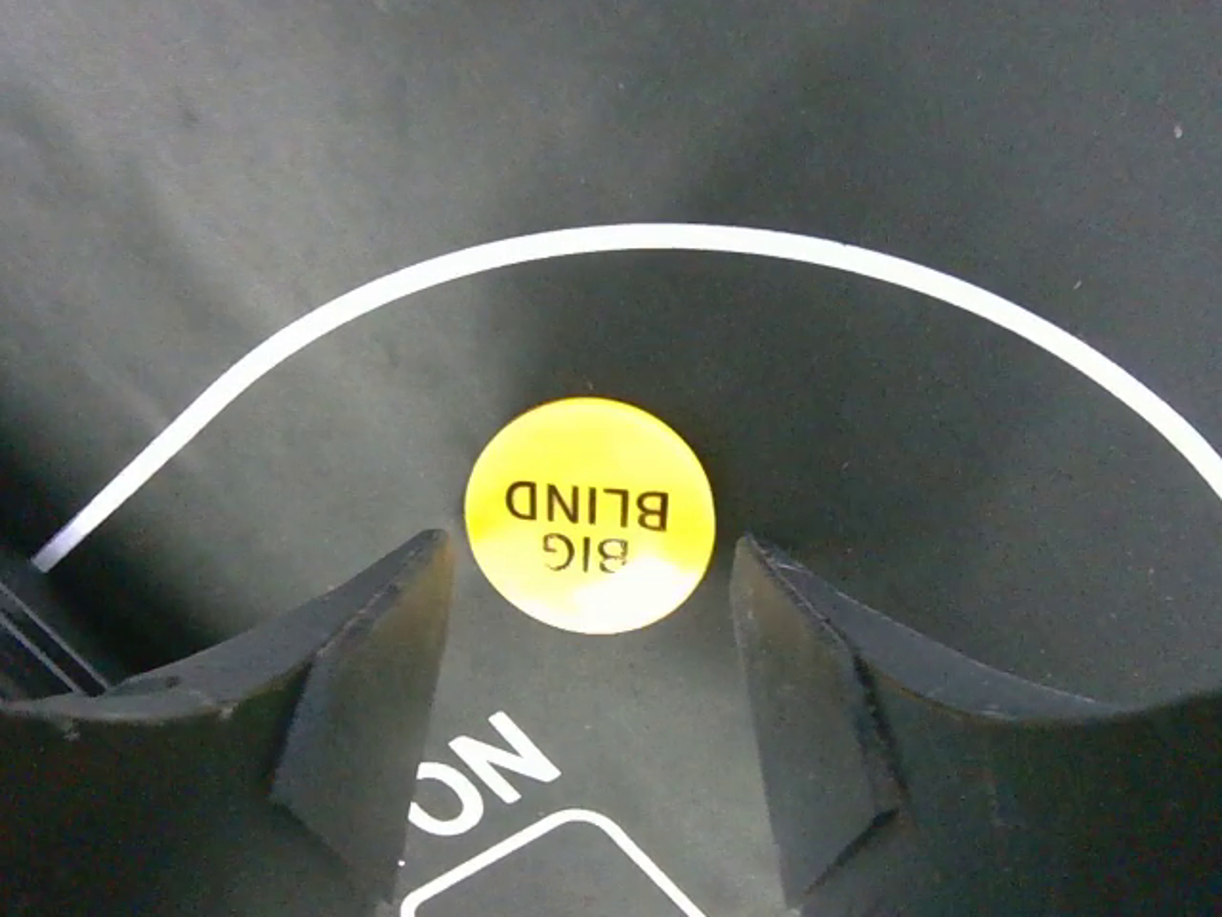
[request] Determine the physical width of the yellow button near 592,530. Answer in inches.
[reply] 1.9 inches
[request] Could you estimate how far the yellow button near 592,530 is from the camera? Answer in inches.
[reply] 5.7 inches
